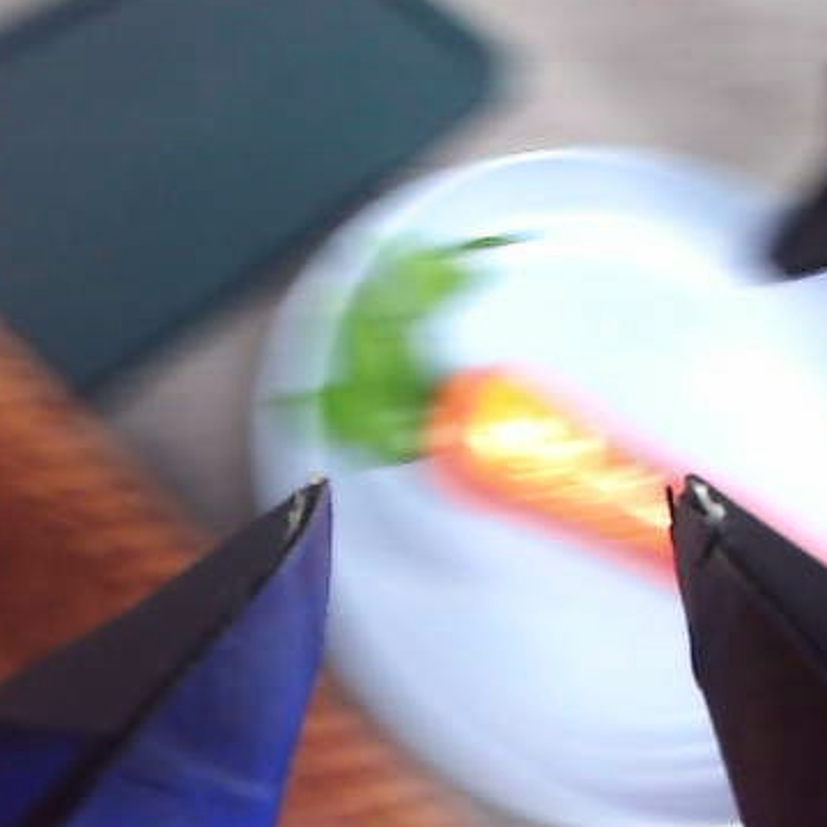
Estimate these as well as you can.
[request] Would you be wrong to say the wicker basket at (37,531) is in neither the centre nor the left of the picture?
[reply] yes
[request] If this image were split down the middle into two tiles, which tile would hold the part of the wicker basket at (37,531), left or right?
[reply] left
